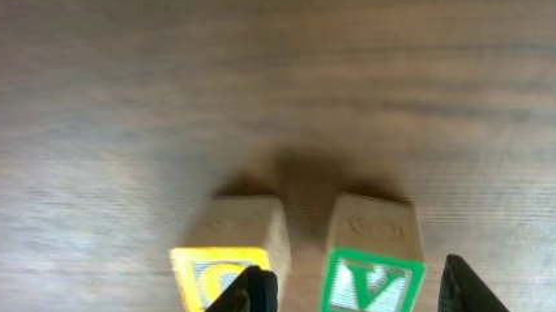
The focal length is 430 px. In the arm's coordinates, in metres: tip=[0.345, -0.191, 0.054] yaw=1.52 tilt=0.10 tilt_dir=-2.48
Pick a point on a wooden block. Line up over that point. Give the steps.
Wooden block: pixel (375, 272)
Spot straight below the gripper: (351, 170)
Error right in the picture ~ 0.009 m
Error up in the picture ~ -0.020 m
Picture right, in the arm's axes = (cos(yaw), sin(yaw)) = (cos(1.52), sin(1.52)) = (0.051, 0.999)
Picture up, in the arm's axes = (-sin(yaw), cos(yaw)) = (-0.999, 0.051)
Move = error right * picture right + error up * picture up = 0.009 * (0.051, 0.999) + (-0.020) * (-0.999, 0.051) = (0.020, 0.008) m
Target = tip + move = (0.345, -0.191) + (0.020, 0.008) = (0.365, -0.183) m
Distance to move = sqrt(0.020**2 + 0.008**2) = 0.022 m
Lined up to begin with (within 0.02 m)? 0.022 >= 0.02, so no
